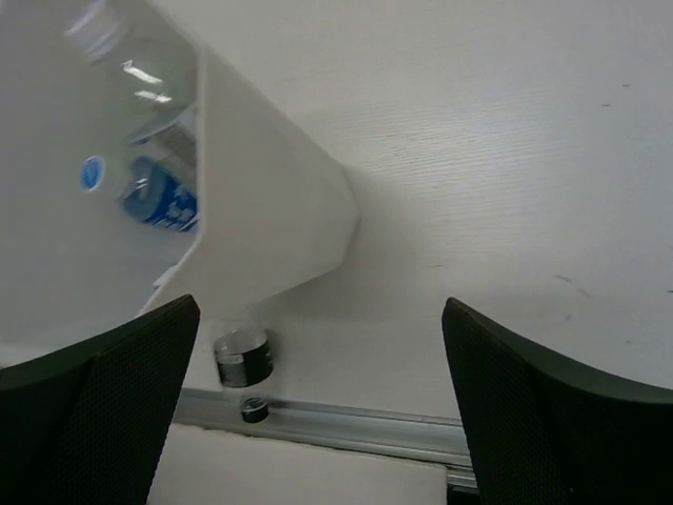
[request] Tell me the distance between the camera and the surface at (614, 358).
Options: 0.645 m | 0.363 m
[reply] 0.363 m
[request] Tell me the distance between the camera and the surface at (127, 132).
Options: 0.736 m | 0.345 m | 0.162 m | 1.567 m
[reply] 0.345 m
[request] Tell me the distance between the camera and the surface at (75, 43).
Options: 1.210 m | 0.270 m | 0.571 m | 0.127 m
[reply] 0.270 m
[request] Tell me the distance between the camera and the surface at (477, 79).
Options: 0.408 m | 0.208 m | 0.800 m | 1.567 m
[reply] 0.408 m
